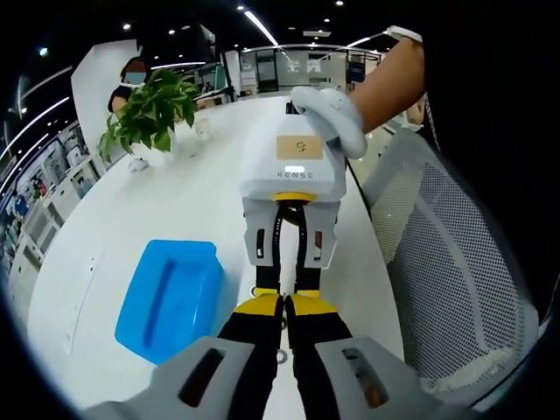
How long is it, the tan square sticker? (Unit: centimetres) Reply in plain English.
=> around 2.5 cm
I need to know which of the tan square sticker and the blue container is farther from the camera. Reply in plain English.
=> It's the blue container.
